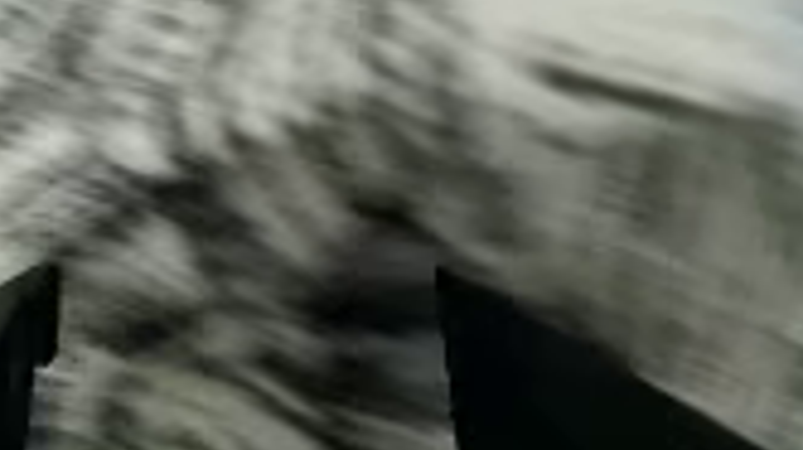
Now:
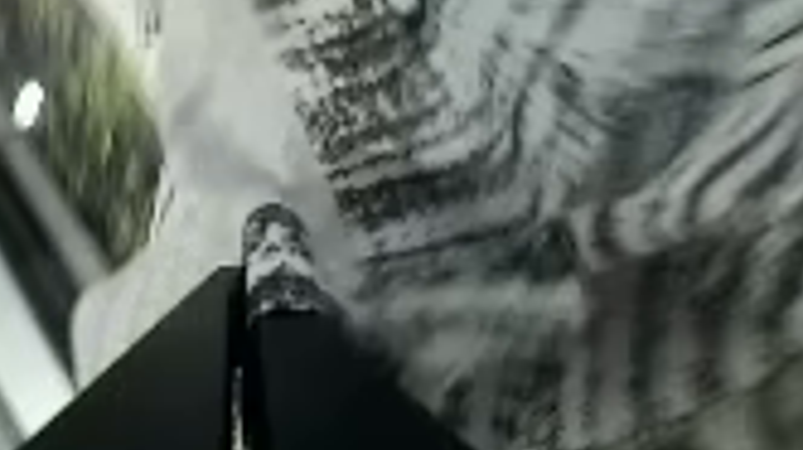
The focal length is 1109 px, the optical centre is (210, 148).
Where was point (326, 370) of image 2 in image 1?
on the gripper
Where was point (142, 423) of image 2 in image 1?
on the gripper
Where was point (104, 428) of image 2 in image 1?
on the gripper
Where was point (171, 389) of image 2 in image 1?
on the gripper
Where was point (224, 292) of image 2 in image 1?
on the gripper
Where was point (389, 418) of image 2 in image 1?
on the gripper
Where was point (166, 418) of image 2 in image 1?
on the gripper
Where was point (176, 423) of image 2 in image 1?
on the gripper
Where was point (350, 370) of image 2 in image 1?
on the gripper
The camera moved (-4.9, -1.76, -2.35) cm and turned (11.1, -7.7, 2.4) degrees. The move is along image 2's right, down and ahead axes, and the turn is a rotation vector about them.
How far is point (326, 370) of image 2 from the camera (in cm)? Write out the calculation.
Same point in image 1: it moves with the camera, so can't triangulate
Estimated depth: about 12.7 cm
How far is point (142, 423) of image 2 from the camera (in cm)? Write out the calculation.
Same point in image 1: it moves with the camera, so can't triangulate
Estimated depth: about 11.4 cm
